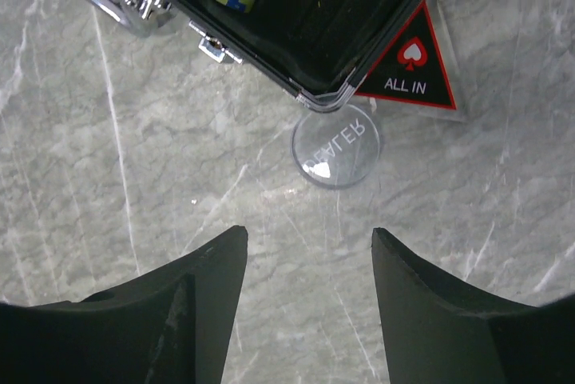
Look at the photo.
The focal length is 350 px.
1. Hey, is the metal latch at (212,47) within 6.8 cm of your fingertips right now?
no
